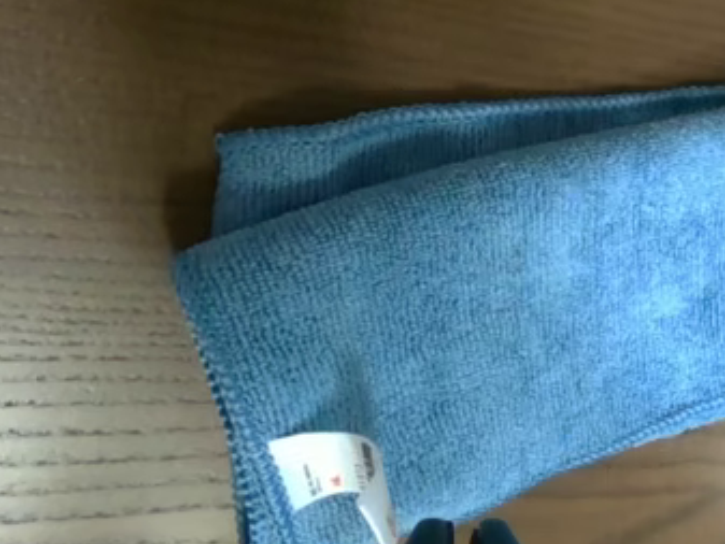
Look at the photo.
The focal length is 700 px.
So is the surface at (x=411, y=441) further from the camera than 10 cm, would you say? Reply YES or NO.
YES

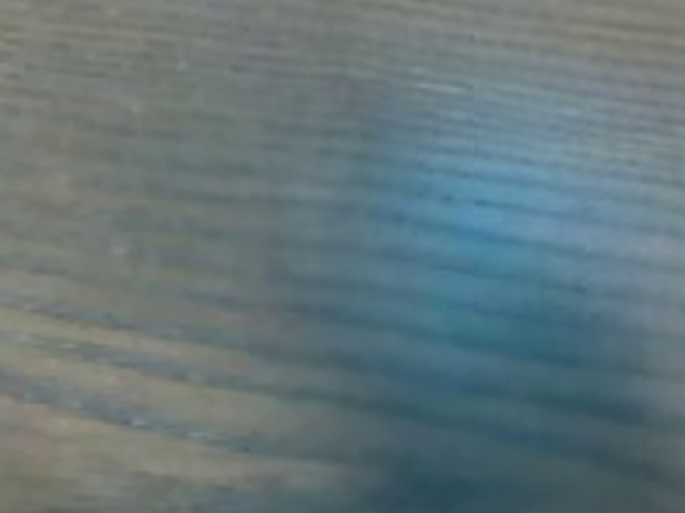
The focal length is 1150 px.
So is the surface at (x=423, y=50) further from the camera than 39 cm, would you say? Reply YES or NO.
NO

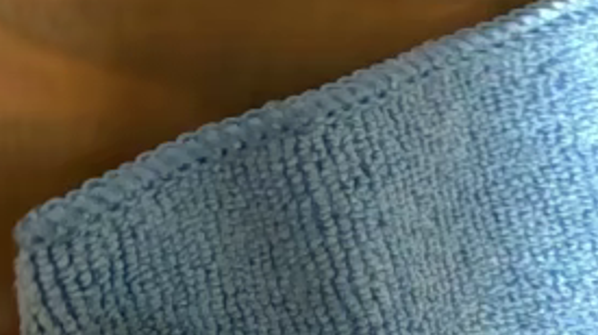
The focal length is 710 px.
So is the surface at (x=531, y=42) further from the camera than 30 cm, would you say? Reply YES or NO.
NO

